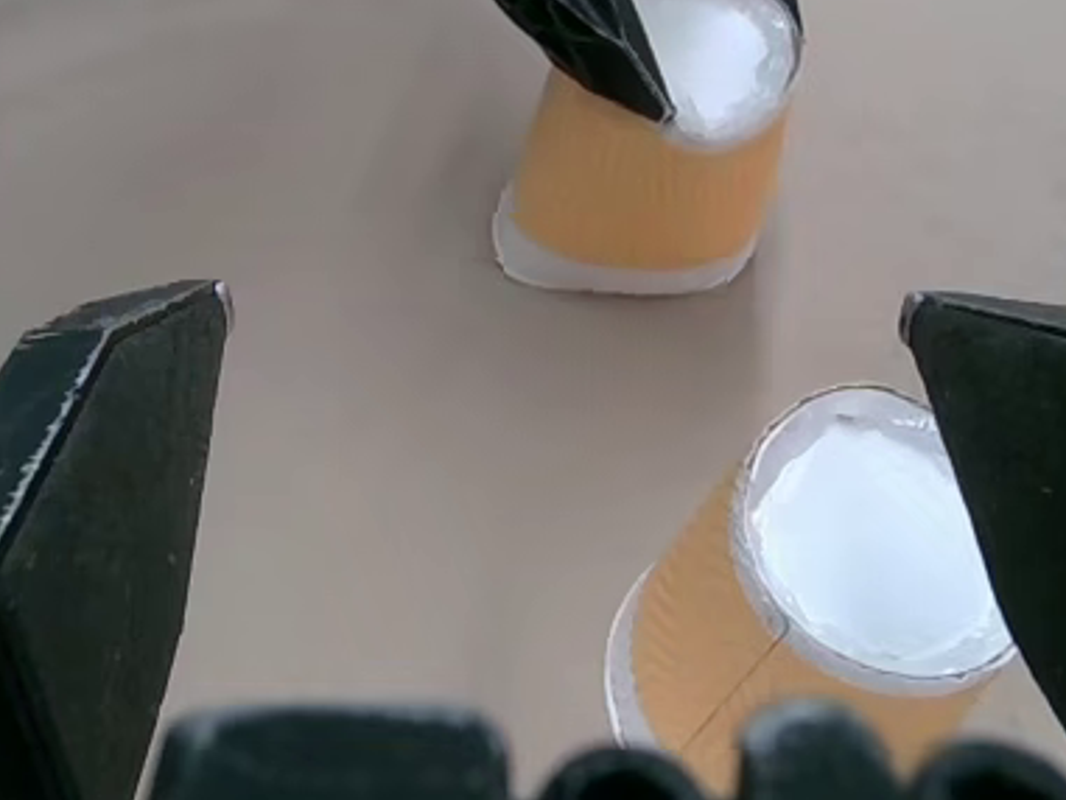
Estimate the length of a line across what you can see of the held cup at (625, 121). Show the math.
Real size ~ 6.6 cm
Edge pixels: (543, 89), (777, 182)
Apparent size = sqrt((777 - 543)**2 + (182 - 89)**2) = 252 px
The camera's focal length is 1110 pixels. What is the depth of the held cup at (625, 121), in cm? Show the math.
Depth = focal length * real size / apparent size = 1110 * 6.6 / 252 = 29.1 cm
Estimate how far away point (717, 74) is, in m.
0.26
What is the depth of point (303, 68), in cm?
34.8
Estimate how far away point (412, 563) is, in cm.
24.9
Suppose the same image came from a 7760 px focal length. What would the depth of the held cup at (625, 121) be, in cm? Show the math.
Depth = focal length * real size / apparent size = 7760 * 6.6 / 252 = 203.2 cm
